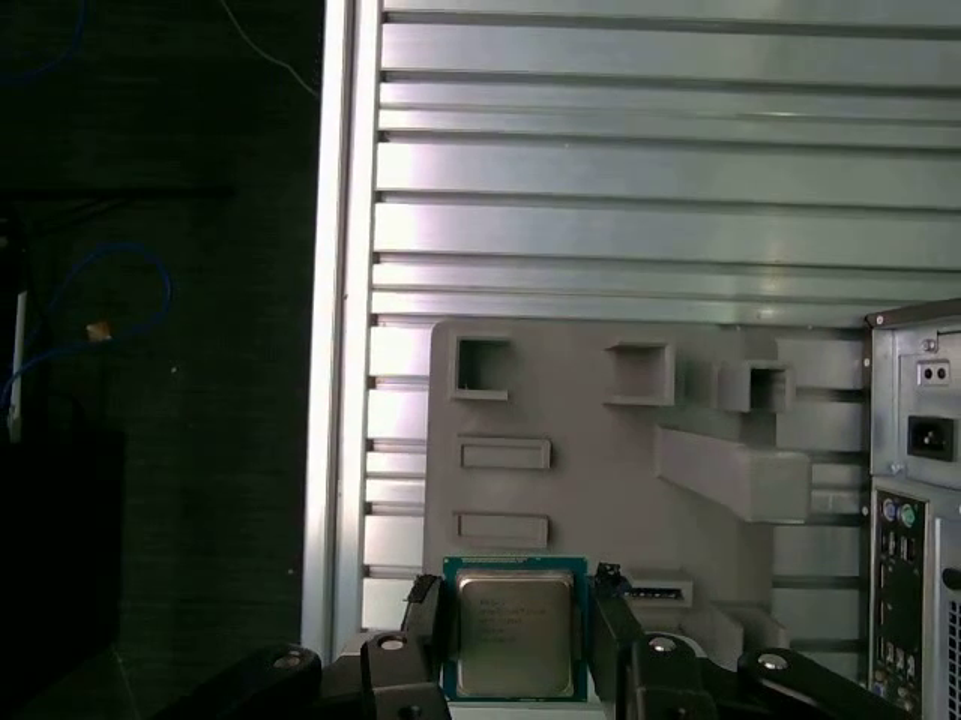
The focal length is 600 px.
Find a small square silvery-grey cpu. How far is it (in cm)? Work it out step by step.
Location: (515, 615)
Edge pixels: (460, 633), (571, 633)
Apparent size = 571 - 460 = 111 px
Actual size ≈ 2.8 cm
Depth = focal length × actual size / apparent size = 600 × 2.8 / 111 = 15.1 cm
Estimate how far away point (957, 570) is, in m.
0.30
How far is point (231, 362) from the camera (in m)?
1.24
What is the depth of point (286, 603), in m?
1.22
